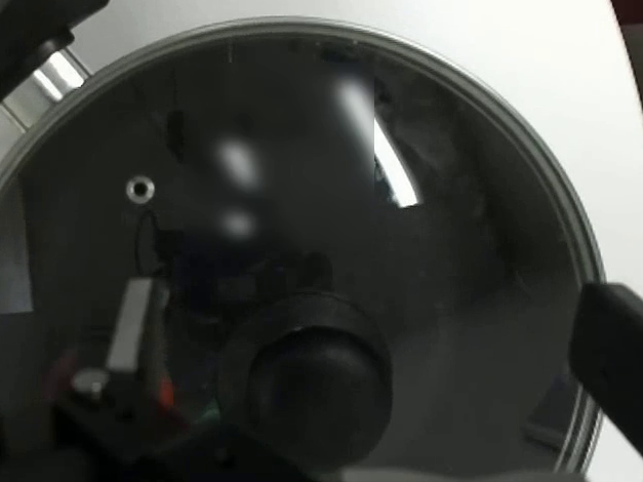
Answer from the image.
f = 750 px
Operator: Depth of point (297, 349) from the viewer? In cm, please. Round it. Digits only.
Robot: 24
Operator: How far off is point (200, 116) from whoever took this picture? In cm, please. Round it. Digits only.
Robot: 26
Operator: what is distance between point (200, 116) and point (408, 144)
In cm, please. Round it. Digits only.
Robot: 8
